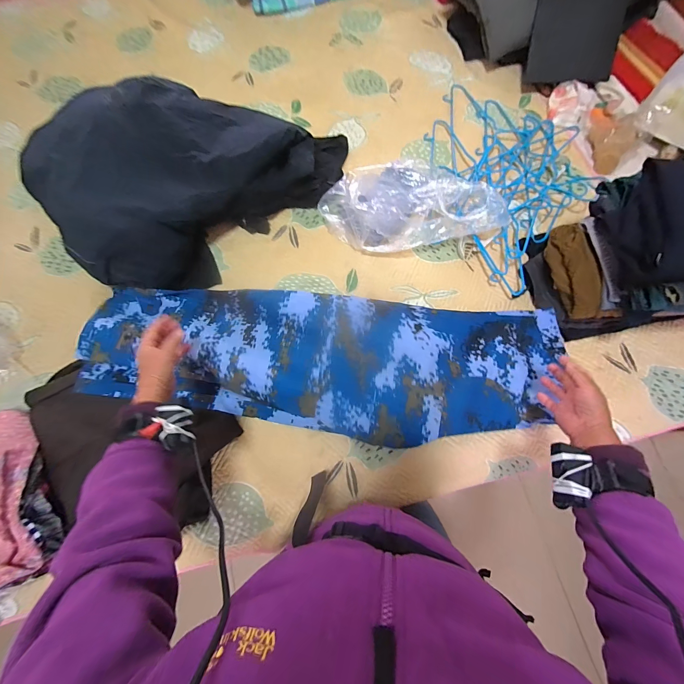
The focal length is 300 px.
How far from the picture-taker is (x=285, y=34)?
1023 millimetres

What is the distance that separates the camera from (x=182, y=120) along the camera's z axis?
2.230 ft

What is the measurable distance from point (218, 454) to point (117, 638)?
0.42 metres

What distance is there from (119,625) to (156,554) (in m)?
0.07

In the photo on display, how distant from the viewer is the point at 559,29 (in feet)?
2.76

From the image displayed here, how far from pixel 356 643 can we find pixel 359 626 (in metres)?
0.01

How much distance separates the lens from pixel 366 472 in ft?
2.01

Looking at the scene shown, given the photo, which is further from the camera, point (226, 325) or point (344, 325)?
point (226, 325)

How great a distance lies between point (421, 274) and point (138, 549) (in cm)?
70.8

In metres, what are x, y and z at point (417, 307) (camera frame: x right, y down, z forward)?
(0.165, -0.076, 0.665)

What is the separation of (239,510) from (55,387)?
1.530 feet

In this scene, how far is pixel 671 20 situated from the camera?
89.9 centimetres

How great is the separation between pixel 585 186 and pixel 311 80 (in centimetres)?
86.2

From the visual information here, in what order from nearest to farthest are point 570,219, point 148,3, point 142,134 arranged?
point 142,134 < point 570,219 < point 148,3

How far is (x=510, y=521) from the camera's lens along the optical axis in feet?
3.95

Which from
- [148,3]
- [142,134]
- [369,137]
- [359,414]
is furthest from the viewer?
[148,3]

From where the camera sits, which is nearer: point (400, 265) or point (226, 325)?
point (226, 325)

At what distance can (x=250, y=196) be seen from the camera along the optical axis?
0.73 metres

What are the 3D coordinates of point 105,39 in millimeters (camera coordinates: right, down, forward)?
(-791, -1012, 1020)

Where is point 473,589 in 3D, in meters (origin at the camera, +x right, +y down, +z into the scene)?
(0.108, 0.203, 0.249)

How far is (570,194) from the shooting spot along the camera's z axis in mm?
778

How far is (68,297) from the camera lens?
2.575ft

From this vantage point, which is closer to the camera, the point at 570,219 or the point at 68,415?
the point at 68,415
